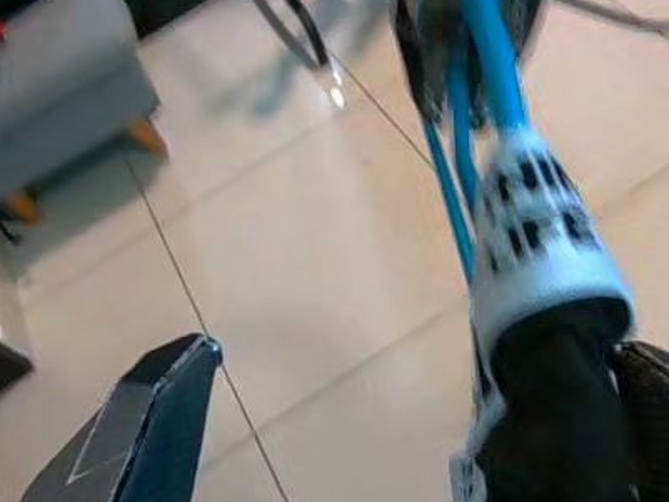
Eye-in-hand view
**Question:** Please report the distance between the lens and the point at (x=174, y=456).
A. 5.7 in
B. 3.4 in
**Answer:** B.

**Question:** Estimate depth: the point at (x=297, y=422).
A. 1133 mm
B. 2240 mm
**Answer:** A.

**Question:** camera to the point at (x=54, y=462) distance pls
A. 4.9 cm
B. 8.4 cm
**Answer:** B.

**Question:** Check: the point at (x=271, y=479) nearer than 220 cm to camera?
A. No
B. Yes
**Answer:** B.

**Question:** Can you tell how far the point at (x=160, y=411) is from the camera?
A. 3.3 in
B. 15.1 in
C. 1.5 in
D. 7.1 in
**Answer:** A.

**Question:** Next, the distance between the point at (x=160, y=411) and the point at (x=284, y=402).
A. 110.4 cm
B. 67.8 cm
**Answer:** A.

